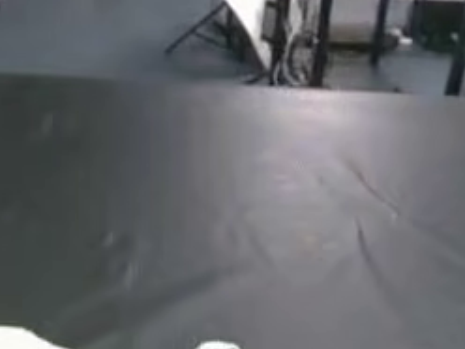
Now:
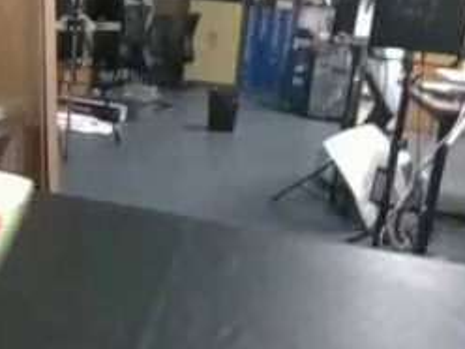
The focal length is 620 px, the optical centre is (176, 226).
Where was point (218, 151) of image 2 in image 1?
[106, 4]
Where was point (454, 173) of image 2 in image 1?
[347, 0]
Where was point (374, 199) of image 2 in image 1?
[265, 37]
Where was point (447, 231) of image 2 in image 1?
[343, 63]
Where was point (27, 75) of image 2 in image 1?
out of view
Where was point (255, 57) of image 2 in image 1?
out of view
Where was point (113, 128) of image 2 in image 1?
out of view
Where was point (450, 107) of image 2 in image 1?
out of view
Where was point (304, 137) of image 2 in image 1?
out of view
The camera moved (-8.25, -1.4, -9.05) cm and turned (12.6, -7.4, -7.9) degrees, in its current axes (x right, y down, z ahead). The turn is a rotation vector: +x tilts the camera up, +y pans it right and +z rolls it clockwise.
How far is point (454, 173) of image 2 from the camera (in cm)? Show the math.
Same point in image 1: (347, 0)
Lens distortion: small
With the camera's turn undone = (347, 0) rotated by (-12.6, 7.4, 7.9) degrees = (446, 169)
Shift in x = 446 - 454 = -8 px, too small to triangulate
Depth ≈ 394.2 cm
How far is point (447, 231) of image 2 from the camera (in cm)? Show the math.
Same point in image 1: (343, 63)
Lens distortion: small
With the camera's turn undone = (343, 63) rotated by (-12.6, 7.4, 7.9) degrees = (438, 229)
Shift in x = 438 - 447 = -9 px, too small to triangulate
Depth ≈ 319.3 cm
